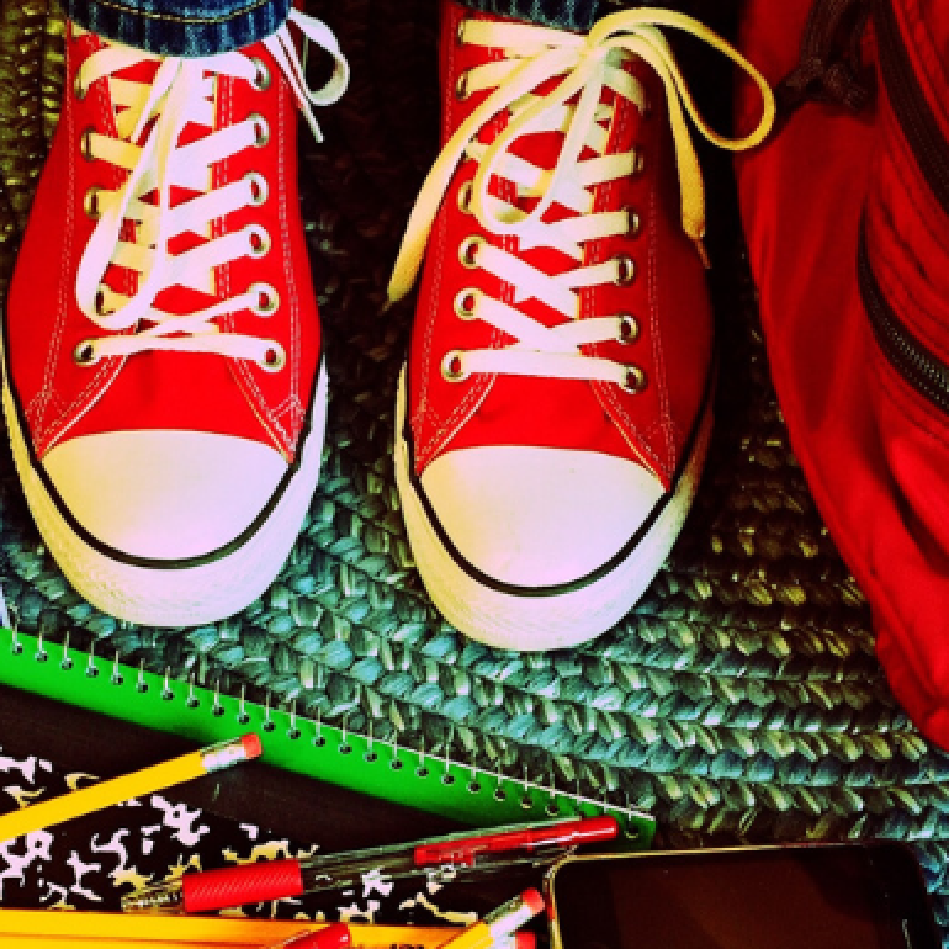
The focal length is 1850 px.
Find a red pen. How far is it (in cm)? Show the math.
Location: (370, 866)
Endpoints: (124, 905), (617, 826)
Size in pixels = sqrt((617 - 124)^2 + (905 - 826)^2) = 499 px
Physical size: about 14.1 cm
Distance from the camera = focal length * physical size / size in pixels = 1850 * 14.1 / 499 = 52.3 cm
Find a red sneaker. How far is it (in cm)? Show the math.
Location: (171, 329)
Endpoints: (161, 624), (181, 57)
Size in pixels = sqrt((181 - 161)^2 + (624 - 57)^2) = 567 px
Physical size: about 16.9 cm
Distance from the camera = focal length * physical size / size in pixels = 1850 * 16.9 / 567 = 55.1 cm
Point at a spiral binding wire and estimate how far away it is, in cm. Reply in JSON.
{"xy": [247, 711], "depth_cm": 55.0}
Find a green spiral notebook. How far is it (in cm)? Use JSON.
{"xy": [28, 716], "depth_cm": 54.5}
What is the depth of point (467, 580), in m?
0.54
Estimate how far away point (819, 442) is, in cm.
51.6
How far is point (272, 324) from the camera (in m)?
0.56
